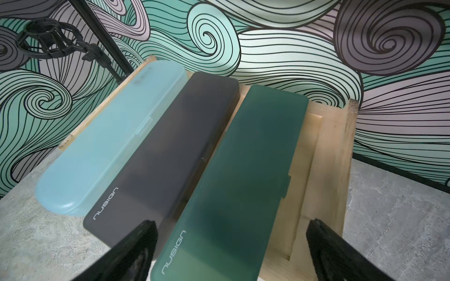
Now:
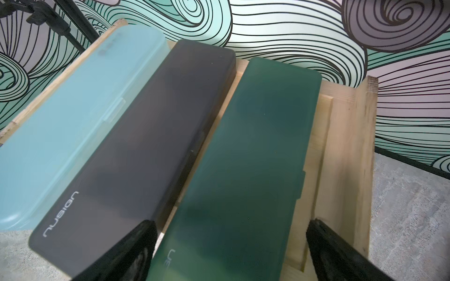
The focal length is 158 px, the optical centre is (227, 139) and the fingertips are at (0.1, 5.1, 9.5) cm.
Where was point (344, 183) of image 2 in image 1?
[326, 188]
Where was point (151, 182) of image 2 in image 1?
[170, 183]
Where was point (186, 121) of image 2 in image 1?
[198, 135]
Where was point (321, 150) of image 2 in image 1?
[310, 160]
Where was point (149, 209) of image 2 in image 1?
[167, 203]
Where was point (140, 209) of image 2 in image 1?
[161, 204]
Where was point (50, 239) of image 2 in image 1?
[98, 222]
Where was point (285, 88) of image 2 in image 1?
[279, 109]
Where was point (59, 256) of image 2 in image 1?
[104, 235]
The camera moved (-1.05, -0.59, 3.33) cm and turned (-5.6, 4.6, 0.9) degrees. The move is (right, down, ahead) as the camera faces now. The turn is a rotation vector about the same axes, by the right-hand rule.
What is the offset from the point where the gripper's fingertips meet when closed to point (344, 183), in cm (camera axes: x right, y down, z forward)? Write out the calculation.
Same point in image 1: (326, 188)
Lens distortion: small
Without the rotation = (326, 188) rotated by (5.6, -4.6, -0.9) degrees = (308, 168)
Parallax in x = 308 - 344 = -36 px
Pixels from centre = 308 - 227 = 81 px
Depth = (focal length · move right - pixels from centre · move ahead) / parallax = (158 · (-1.05) - 81 · 3.33) / (-36) = (-165.9 - 269.73) / (-36) = -435.63 / (-36) = 12.1 cm
Right of the camera ≈ 8.9 cm
Down from the camera ≈ 3.2 cm
From the fingertips = (right, down, depth) - fingertips = (8.9, 3.2, 12.1) - (0.1, 5.1, 9.5) = (8.8, -1.9, 2.6) cm
Between the fingers? no
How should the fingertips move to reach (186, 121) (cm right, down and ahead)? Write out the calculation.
Same point in image 1: (198, 135)
Lens distortion: small
Without the rotation = (198, 135) rotated by (5.6, -4.6, -0.9) degrees = (184, 120)
Parallax in x = 184 - 186 = -2 px, too small to triangulate
Depth by eye ≈ 14.3 cm
Right of the camera ≈ -3.8 cm
Down from the camera ≈ -1.4 cm
From the fingertips = (right, down, depth) - fingertips = (-3.8, -1.4, 14.3) - (0.1, 5.1, 9.5) = (-3.9, -6.5, 4.8) cm
Between the fingers? no
